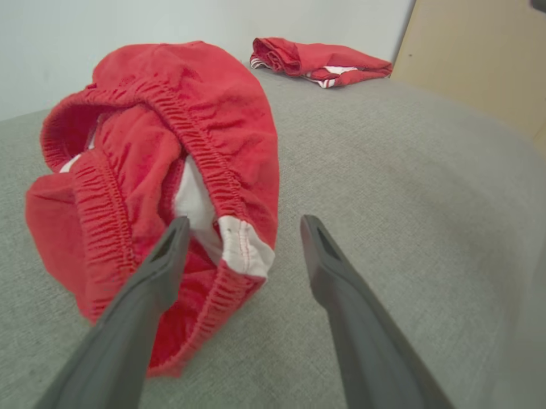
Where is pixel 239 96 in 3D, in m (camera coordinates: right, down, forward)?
(-0.020, -0.063, 0.163)

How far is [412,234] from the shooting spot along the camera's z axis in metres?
0.223

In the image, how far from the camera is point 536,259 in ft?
0.790

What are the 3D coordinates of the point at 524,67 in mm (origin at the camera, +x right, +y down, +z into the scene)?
(805, -440, 950)

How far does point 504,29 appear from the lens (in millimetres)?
947

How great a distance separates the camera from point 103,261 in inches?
3.91

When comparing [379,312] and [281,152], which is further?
[281,152]

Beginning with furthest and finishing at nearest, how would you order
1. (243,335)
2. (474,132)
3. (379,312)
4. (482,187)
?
1. (474,132)
2. (482,187)
3. (243,335)
4. (379,312)

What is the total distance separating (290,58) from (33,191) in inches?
15.63

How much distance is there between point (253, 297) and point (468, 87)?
126.3 centimetres

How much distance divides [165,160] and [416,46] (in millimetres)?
1333

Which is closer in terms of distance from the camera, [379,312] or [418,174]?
[379,312]

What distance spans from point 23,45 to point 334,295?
0.558 meters

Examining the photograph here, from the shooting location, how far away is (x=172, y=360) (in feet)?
0.323

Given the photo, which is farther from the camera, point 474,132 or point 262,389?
point 474,132

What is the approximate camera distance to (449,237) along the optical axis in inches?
9.19

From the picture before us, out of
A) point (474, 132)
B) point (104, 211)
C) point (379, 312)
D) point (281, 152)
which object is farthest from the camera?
point (474, 132)

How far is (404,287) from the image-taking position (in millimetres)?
187

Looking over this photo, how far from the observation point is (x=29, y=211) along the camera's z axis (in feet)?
0.368

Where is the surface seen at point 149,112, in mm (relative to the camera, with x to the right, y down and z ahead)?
(-60, -46, 131)

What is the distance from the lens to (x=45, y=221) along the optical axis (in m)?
0.112

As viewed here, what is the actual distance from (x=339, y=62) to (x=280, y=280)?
1.296 ft

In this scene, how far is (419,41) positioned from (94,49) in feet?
3.817
